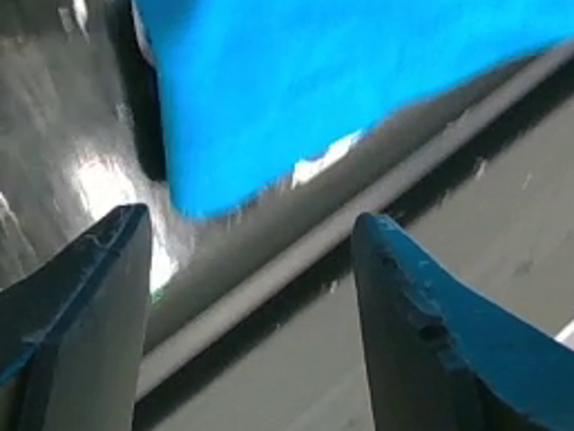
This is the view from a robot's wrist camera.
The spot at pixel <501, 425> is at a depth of 6.4 centimetres.
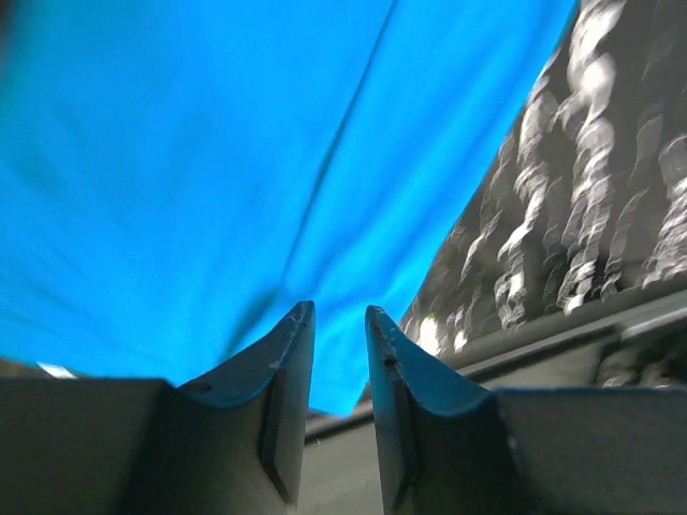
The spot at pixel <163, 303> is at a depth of 21.4 centimetres.
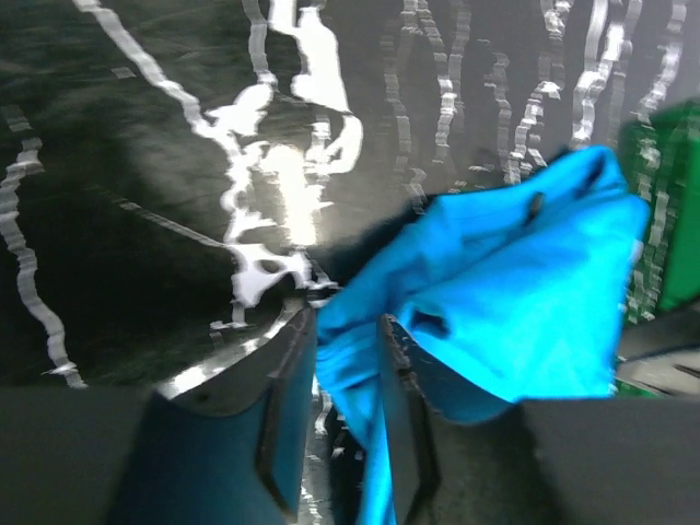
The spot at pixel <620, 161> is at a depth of 30.7 centimetres.
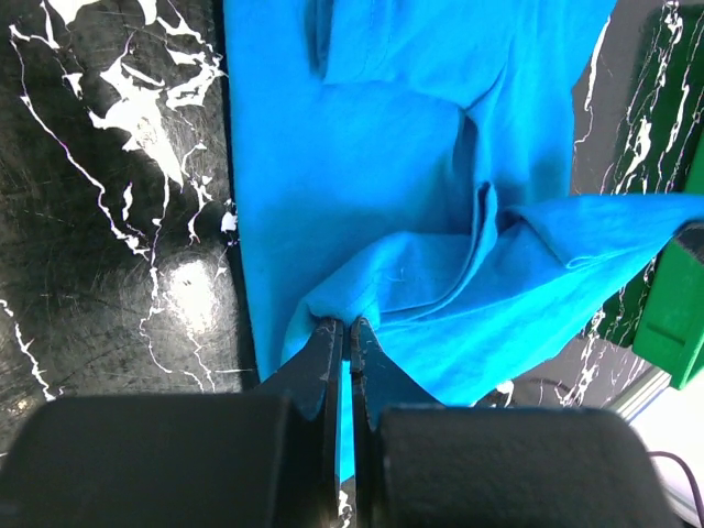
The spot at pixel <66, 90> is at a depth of 12.0 centimetres.
